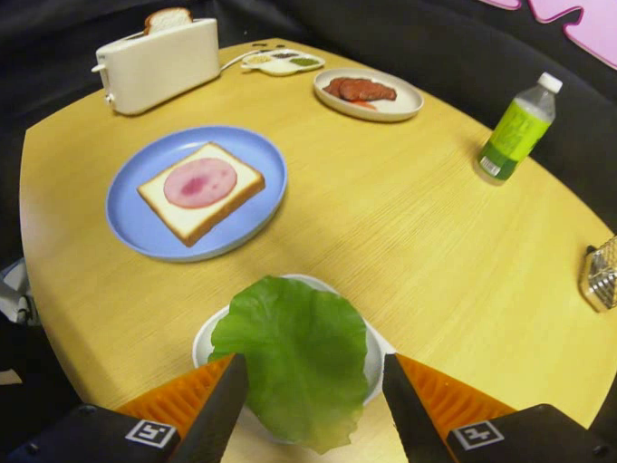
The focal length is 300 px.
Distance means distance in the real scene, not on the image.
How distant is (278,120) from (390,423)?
1.516 feet

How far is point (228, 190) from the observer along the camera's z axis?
27.8 cm

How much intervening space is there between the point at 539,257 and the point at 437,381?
320 mm

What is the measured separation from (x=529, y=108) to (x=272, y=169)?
0.34m

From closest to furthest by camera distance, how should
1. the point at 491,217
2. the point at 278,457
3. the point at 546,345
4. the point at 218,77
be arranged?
the point at 278,457 < the point at 546,345 < the point at 491,217 < the point at 218,77

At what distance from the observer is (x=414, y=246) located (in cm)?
30.3

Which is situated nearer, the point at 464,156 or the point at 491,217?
the point at 491,217

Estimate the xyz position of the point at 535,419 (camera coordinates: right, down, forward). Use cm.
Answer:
(7.3, 6.8, 5.4)

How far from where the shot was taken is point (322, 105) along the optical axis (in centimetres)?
46.7

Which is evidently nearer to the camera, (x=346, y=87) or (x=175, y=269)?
(x=175, y=269)

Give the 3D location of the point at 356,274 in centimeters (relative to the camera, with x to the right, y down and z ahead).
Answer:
(4.6, 4.7, 27.7)

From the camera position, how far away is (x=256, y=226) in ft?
0.89

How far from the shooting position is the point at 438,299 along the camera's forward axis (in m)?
0.27

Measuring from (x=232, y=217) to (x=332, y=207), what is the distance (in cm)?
11.0

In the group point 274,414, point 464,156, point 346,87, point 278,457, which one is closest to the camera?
point 274,414

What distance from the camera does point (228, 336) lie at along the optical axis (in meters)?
0.17

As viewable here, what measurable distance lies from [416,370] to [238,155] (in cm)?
32.3

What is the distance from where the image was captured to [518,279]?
0.28 m

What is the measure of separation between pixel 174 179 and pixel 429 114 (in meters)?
0.46

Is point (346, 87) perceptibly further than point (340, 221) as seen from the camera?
Yes

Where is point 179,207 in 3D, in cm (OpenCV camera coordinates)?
(-12.5, -2.7, 27.0)

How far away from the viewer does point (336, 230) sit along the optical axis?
309mm

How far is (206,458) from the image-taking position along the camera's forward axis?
66 millimetres
